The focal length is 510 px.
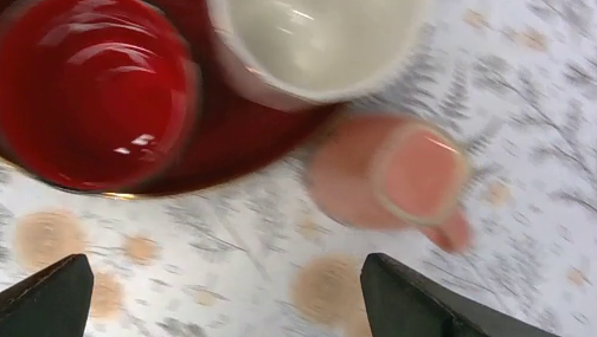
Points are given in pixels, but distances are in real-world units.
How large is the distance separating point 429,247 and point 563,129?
0.113 m

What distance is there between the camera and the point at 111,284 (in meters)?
0.294

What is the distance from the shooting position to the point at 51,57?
0.802 feet

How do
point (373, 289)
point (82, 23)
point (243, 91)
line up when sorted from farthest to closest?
point (243, 91)
point (82, 23)
point (373, 289)

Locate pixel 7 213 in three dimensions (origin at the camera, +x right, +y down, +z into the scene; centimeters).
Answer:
(-17.1, 2.6, 28.1)

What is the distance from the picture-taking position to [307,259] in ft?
1.040

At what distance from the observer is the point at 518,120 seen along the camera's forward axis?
0.342 meters

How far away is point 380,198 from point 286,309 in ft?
0.404

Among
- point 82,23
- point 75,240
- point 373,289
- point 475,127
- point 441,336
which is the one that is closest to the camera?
point 441,336

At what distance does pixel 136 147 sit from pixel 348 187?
0.123 meters

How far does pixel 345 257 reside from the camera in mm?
321

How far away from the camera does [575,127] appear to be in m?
0.350

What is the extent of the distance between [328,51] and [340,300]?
0.151m

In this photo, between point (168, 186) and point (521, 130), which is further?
point (521, 130)

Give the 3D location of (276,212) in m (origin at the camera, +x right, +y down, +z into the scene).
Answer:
(-0.014, 0.027, 0.313)

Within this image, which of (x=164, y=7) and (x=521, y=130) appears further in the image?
(x=521, y=130)

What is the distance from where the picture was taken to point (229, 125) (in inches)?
11.95

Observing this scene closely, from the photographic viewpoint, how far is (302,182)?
1.035ft

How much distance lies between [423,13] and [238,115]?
0.134m

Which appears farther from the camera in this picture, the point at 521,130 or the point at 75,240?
the point at 521,130

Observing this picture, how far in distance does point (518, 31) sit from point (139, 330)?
0.297 meters

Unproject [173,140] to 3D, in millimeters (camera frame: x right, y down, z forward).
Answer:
(-55, -13, 222)

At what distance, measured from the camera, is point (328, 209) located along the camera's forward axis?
12.06 inches
